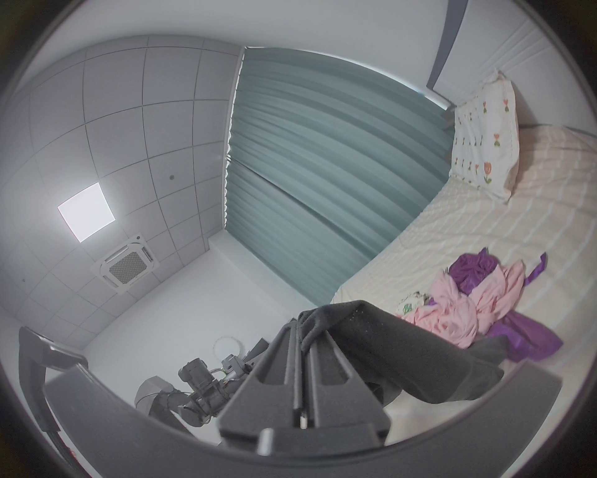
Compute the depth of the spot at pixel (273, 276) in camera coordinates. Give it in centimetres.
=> 315.8 cm from the camera.
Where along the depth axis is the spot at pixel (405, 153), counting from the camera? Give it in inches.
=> Maybe 44.2 in.
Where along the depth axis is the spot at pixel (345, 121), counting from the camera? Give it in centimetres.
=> Close to 124.2 cm.
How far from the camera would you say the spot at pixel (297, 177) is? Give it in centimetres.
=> Depth: 183.3 cm.
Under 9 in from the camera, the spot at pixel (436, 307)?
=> no
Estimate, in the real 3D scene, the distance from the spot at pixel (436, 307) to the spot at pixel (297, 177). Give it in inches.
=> 70.7 in
